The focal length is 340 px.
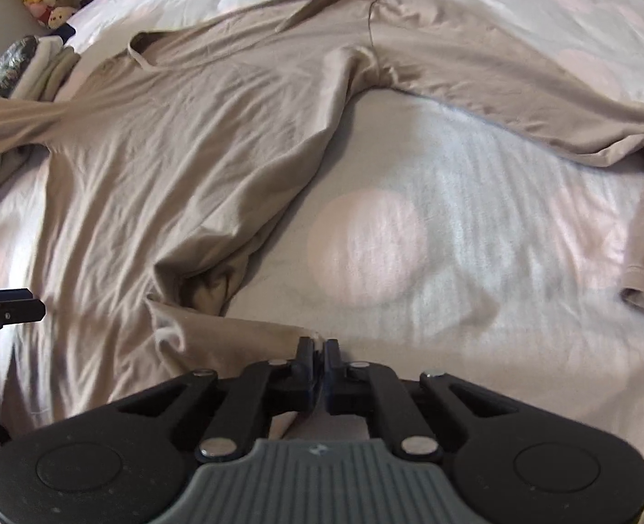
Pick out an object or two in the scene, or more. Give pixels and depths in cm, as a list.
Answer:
- shirt (179,140): 26.6 cm

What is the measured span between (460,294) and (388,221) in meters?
0.06

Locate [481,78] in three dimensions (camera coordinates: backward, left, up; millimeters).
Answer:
(-225, -129, 149)

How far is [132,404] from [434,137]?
0.23 metres

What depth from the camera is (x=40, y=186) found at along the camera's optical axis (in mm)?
310

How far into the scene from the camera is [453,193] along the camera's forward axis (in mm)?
197

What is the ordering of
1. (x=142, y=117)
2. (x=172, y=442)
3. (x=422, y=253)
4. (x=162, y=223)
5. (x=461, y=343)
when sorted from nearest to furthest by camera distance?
(x=172, y=442)
(x=461, y=343)
(x=422, y=253)
(x=162, y=223)
(x=142, y=117)

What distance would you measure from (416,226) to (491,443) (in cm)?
15.3

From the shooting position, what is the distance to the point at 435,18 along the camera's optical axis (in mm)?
260

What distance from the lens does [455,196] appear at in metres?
0.20

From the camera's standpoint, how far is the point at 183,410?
67 millimetres

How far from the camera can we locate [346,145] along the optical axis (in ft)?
0.74

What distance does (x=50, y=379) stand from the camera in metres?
0.21

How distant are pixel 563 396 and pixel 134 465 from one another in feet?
0.64

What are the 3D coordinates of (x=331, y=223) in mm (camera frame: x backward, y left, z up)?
(-207, -6, 24)

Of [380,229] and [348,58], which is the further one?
[348,58]

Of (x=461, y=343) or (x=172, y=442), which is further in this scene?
(x=461, y=343)

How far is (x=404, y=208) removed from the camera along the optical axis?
0.657ft
